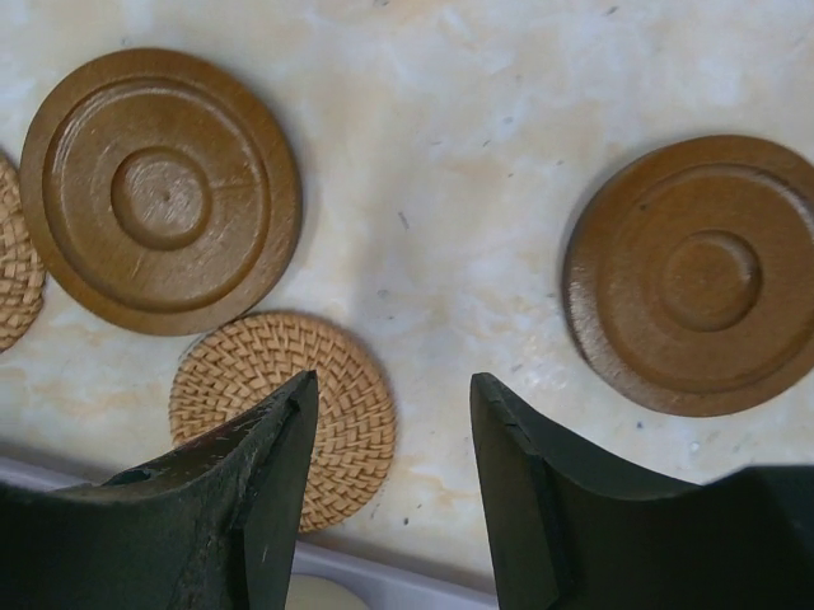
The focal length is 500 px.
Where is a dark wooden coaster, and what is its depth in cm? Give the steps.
Position in the image: (688, 273)
Opposite edges: (688, 141), (688, 414)
Size in pixels = 414 − 141 = 273 px
Actual size ≈ 10.7 cm
Distance = focal length × actual size / size in pixels = 500 × 10.7 / 273 = 19.6 cm
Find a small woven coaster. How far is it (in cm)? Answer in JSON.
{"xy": [20, 266], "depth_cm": 20.4}
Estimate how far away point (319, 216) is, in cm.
20.1
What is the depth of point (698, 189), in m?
0.186
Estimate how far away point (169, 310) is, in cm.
20.1
